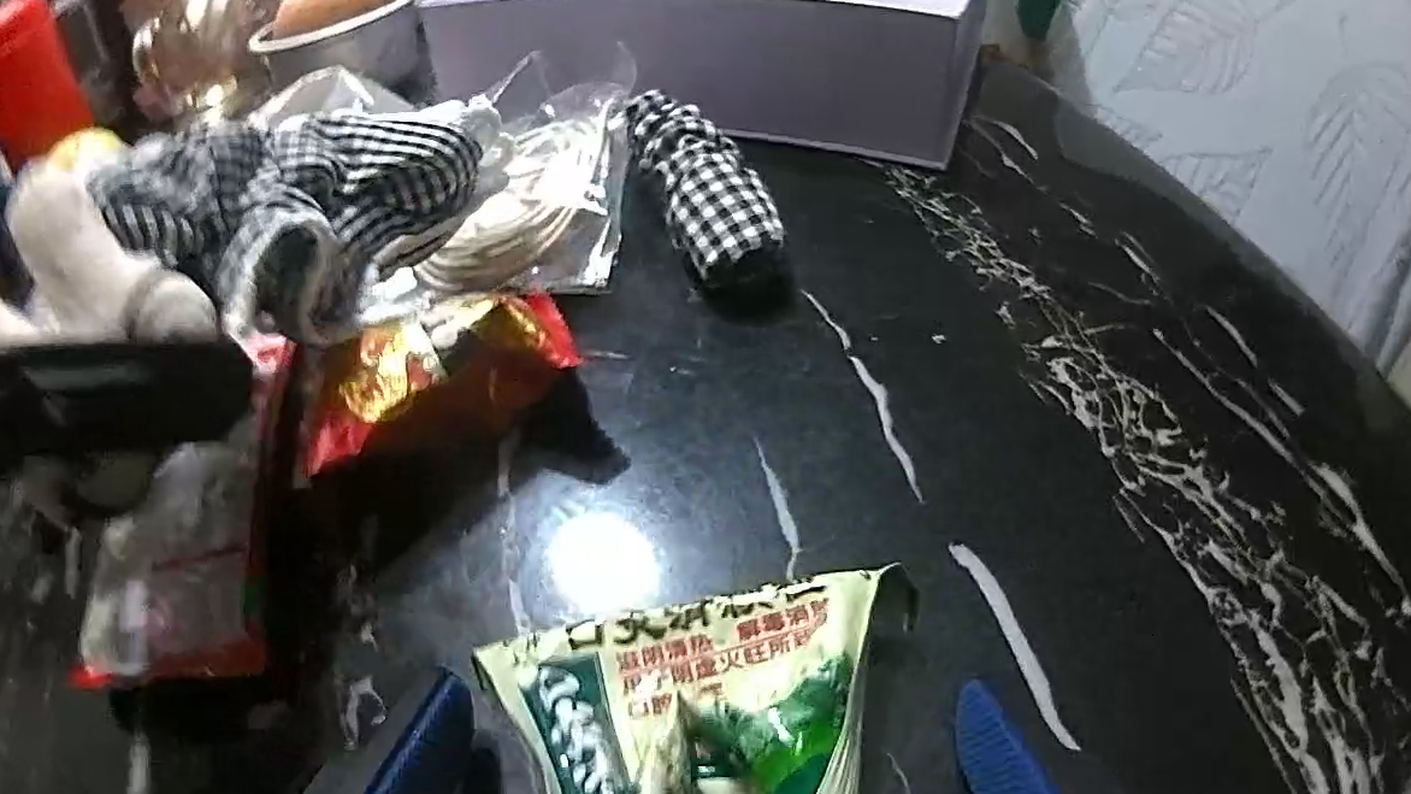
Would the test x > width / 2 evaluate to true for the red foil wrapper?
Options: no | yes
no
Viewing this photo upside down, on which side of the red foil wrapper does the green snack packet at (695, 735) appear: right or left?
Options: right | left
left
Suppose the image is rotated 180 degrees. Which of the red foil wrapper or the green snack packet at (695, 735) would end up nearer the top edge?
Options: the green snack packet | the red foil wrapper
the green snack packet
